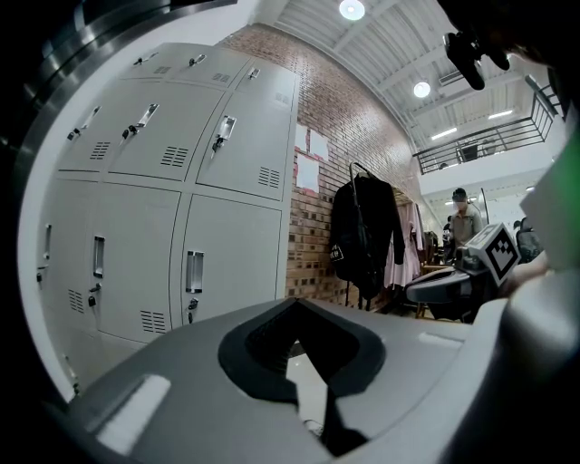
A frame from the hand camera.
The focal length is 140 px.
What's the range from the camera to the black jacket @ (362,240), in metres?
0.727 metres.

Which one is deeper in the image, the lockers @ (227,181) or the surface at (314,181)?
The surface at (314,181).

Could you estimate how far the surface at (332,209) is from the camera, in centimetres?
110.5 centimetres.

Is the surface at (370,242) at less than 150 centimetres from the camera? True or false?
True.

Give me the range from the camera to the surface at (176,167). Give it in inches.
11.3 inches.

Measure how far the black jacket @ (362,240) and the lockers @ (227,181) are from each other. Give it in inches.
28.5 inches.

